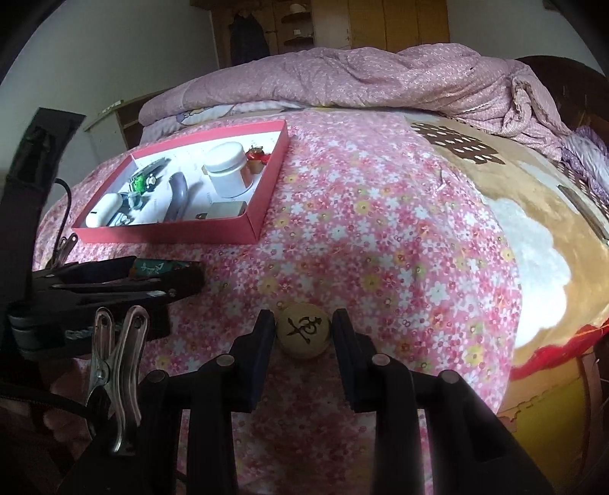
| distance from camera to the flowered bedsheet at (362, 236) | 16.9cm |
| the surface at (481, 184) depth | 23.4cm |
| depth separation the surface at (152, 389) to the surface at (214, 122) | 45.0cm |
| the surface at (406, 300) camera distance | 14.0cm |
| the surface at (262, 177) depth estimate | 18.5cm |
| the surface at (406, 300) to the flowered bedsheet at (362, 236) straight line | 5.7cm |
